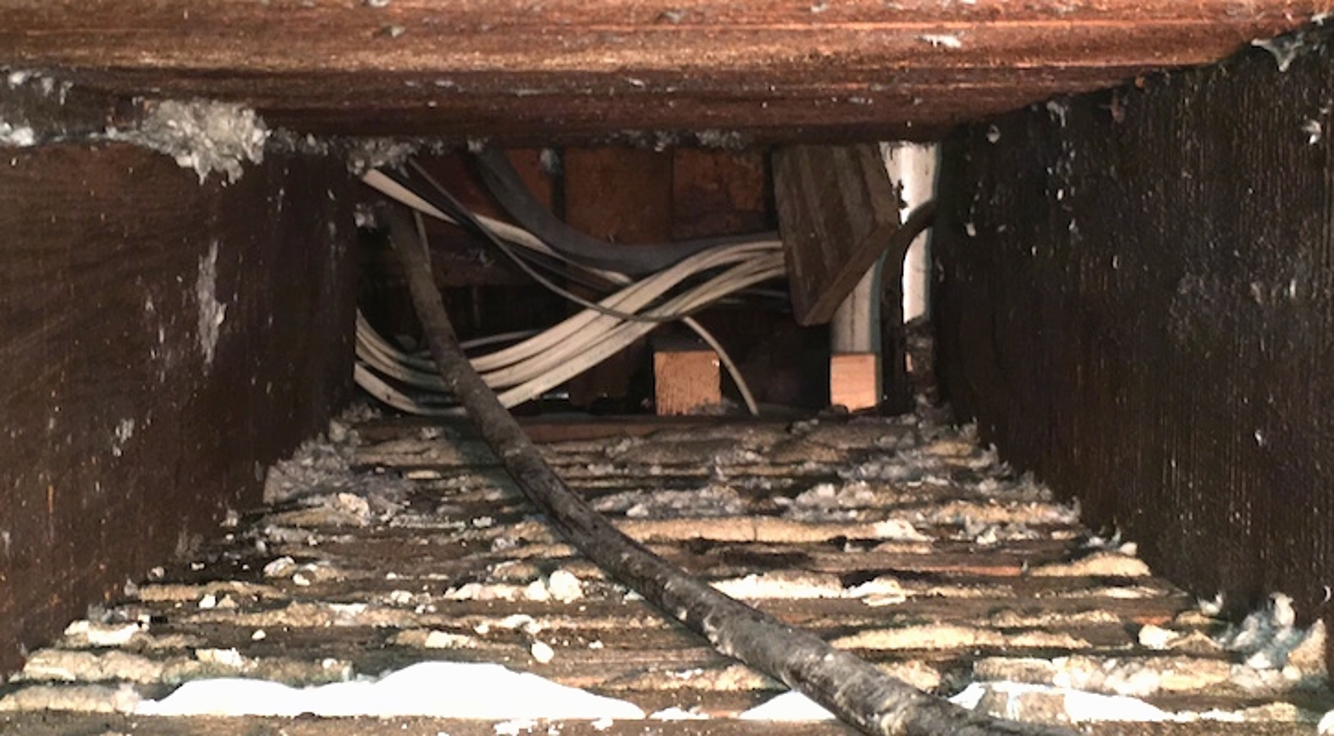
To grasp the bundle of wires, the gripper must open about 0.3 feet.
The bundle of wires lies at roughly 4.0 feet from the camera.
